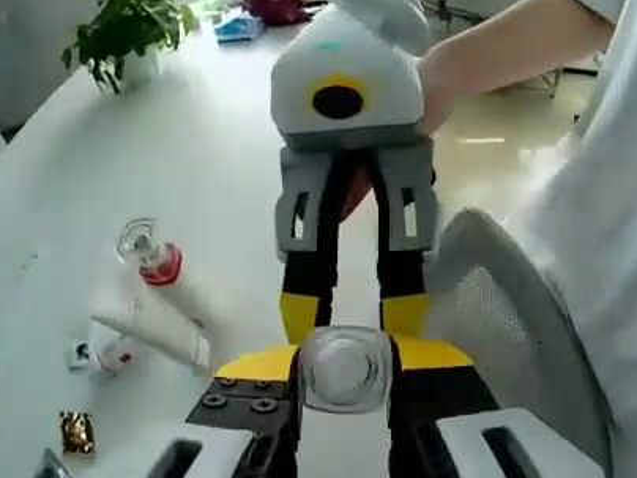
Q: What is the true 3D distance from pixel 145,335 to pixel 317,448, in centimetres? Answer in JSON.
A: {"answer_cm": 19}
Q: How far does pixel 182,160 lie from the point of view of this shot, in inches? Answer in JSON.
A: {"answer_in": 22}
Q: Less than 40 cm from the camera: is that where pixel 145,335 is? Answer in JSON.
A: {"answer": true}
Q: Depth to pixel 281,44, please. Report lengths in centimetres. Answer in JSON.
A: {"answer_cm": 83}
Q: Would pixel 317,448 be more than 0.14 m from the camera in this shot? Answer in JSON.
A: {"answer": true}
